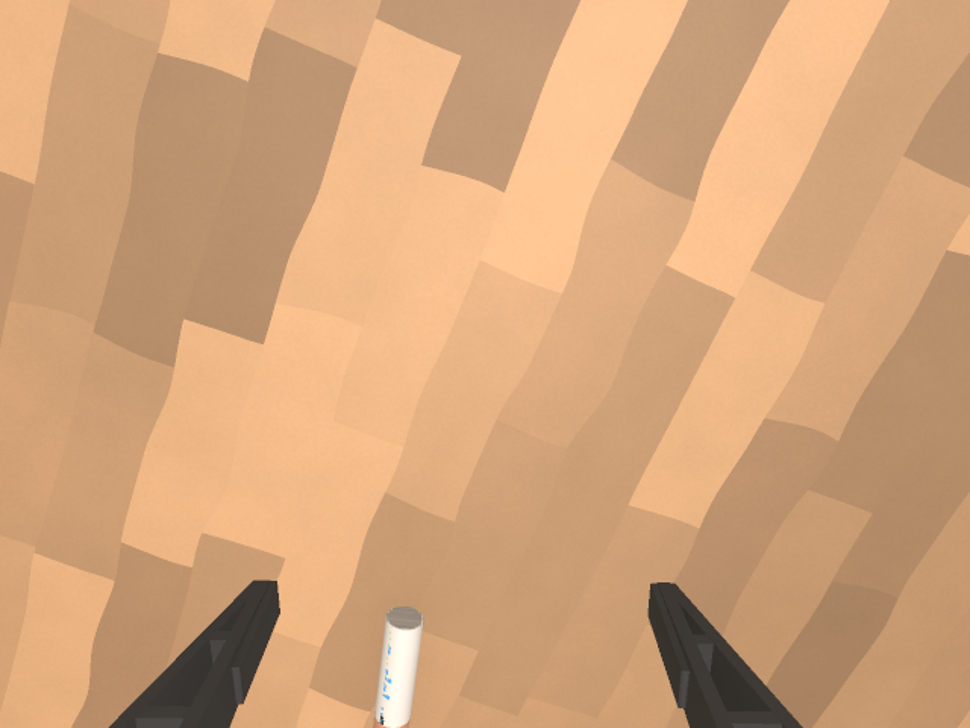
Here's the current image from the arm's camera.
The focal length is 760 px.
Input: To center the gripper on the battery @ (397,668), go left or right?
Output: Left!
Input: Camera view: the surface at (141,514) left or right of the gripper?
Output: From what I can see, left.
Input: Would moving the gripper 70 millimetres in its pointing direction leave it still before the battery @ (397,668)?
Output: no
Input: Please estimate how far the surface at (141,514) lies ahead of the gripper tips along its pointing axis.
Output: 0.037 metres or so.
